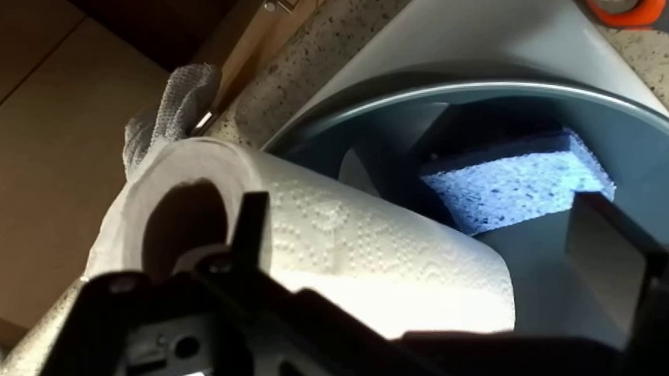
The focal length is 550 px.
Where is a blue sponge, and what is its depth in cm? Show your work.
Position in the image: (506, 183)
Endpoints: (442, 200), (597, 160)
Span in pixels = sqrt((597 - 442)**2 + (200 - 160)**2) = 160 px
True span ~ 10.3 cm
Depth = focal length * true span / span in pixels = 550 * 10.3 / 160 = 35.4 cm
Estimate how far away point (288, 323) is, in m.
0.09
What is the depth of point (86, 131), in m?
0.92
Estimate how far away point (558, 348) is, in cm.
9.4
